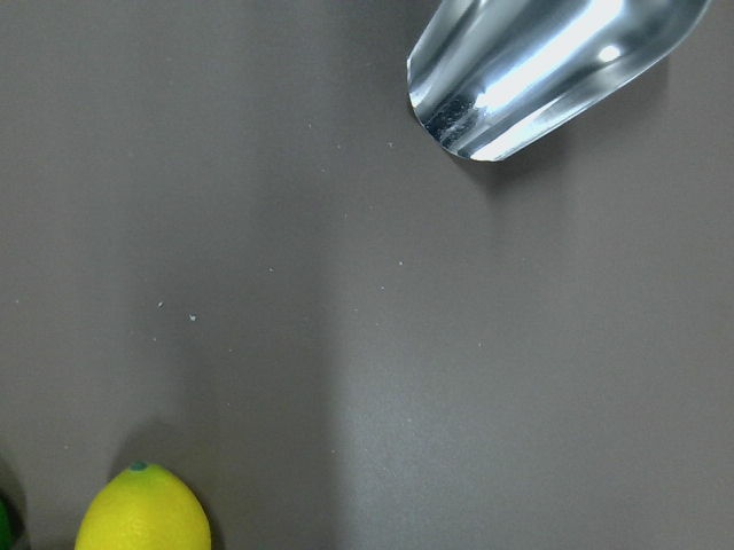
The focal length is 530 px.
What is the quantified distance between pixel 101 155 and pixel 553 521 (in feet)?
1.068

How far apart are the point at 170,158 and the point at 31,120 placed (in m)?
0.081

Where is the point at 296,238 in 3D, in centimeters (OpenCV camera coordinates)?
(-4.0, -1.9, 29.1)

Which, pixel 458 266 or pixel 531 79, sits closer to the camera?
pixel 531 79

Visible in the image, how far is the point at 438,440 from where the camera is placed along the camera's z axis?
0.298m

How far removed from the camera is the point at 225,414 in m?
0.303

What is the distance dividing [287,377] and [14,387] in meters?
0.161

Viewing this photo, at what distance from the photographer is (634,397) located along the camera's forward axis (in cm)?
29.1

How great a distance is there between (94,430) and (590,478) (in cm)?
28.4

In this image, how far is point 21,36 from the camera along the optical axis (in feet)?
0.943

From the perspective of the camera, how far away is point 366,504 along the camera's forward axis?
30.4 cm

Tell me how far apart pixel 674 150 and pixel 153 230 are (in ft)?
0.930

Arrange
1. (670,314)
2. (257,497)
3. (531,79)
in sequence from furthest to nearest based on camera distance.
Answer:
(257,497)
(670,314)
(531,79)

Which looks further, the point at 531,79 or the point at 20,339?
the point at 20,339

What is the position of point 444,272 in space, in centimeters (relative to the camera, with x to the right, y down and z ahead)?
(4.1, -0.1, 28.9)

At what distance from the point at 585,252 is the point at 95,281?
27.1 centimetres

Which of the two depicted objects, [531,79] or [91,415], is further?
[91,415]

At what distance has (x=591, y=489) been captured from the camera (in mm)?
297

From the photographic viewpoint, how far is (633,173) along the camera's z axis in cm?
27.9

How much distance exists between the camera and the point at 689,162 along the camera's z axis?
10.92 inches

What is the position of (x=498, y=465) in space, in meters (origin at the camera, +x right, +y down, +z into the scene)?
(0.073, 0.108, 0.298)

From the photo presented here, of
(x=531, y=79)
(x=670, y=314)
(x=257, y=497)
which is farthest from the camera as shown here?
(x=257, y=497)

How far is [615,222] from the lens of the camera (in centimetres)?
28.2
